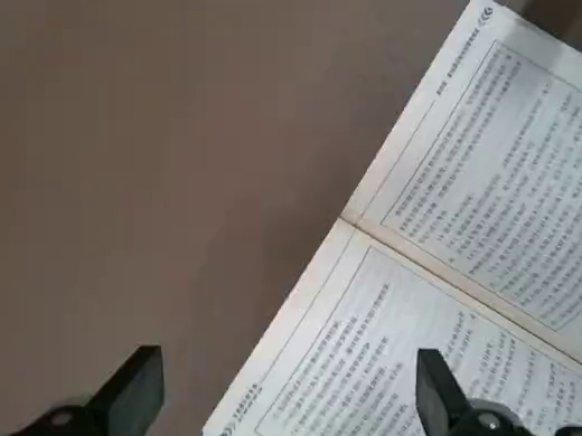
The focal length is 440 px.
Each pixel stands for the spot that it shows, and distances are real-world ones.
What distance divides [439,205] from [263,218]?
0.107 m

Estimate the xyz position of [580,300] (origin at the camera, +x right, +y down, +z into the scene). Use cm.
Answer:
(16.5, 4.7, 23.7)

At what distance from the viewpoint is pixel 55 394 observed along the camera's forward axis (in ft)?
0.912

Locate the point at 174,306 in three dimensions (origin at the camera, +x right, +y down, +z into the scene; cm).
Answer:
(-7.3, 5.6, 27.6)

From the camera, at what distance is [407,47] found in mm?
276

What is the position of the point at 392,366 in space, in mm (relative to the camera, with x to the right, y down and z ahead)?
(53, 77, 223)

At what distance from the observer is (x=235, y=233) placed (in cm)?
27.7

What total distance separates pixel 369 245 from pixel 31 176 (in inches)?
8.70

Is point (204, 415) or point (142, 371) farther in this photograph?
point (204, 415)

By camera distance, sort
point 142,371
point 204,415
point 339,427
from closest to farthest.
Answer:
1. point 142,371
2. point 339,427
3. point 204,415

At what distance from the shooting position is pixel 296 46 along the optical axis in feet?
0.925

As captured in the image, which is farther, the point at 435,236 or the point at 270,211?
the point at 270,211

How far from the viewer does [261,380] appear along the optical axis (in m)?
0.228

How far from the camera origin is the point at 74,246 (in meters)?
0.283

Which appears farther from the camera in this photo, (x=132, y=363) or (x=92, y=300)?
(x=92, y=300)

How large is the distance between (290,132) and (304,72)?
0.135ft

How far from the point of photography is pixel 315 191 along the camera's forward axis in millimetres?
275

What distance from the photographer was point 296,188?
0.905 ft

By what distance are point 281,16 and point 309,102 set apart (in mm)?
61

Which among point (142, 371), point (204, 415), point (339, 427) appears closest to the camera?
point (142, 371)

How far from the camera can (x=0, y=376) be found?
28.1 cm

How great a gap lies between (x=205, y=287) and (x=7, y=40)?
0.695ft

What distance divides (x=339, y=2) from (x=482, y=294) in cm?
20.5
